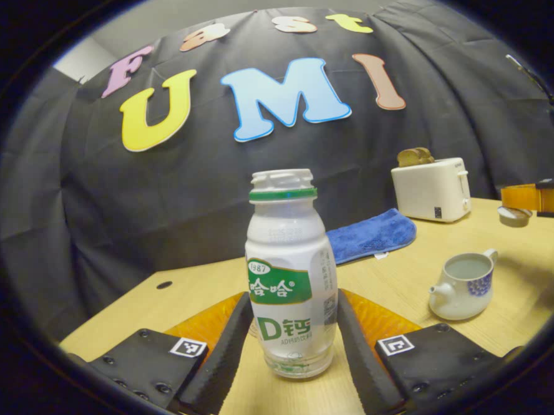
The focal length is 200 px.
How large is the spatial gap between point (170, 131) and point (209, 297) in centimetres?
59.5

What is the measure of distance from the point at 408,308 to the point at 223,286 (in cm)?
40.3

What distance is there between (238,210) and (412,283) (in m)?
0.509

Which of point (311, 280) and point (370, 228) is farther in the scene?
point (370, 228)

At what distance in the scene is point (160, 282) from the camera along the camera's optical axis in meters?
0.539

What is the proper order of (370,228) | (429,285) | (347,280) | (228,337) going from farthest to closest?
(370,228) > (347,280) > (429,285) > (228,337)

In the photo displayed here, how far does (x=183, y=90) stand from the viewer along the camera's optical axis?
55.6cm

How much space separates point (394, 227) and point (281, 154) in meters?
0.393

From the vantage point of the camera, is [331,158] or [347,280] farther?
[331,158]

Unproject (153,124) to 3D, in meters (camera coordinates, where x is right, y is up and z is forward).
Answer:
(-0.457, 0.340, 0.571)

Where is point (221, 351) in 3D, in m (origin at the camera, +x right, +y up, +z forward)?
(-0.026, -0.074, 0.065)

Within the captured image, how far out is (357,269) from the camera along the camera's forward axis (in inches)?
13.30

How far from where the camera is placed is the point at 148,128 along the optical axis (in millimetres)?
571

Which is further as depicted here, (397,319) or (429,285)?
(429,285)

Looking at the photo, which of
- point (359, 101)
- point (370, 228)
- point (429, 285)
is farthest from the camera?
point (359, 101)

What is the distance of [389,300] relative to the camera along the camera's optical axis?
213 mm

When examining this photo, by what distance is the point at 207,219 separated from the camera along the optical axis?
60.9 centimetres

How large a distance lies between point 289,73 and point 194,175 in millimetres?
513

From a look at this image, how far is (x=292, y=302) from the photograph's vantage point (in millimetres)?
93

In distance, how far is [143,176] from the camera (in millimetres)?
592

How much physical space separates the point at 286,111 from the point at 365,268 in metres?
0.545

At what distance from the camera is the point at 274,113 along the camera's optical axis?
56.3cm

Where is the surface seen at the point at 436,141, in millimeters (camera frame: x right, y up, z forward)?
(626, 299, 561)
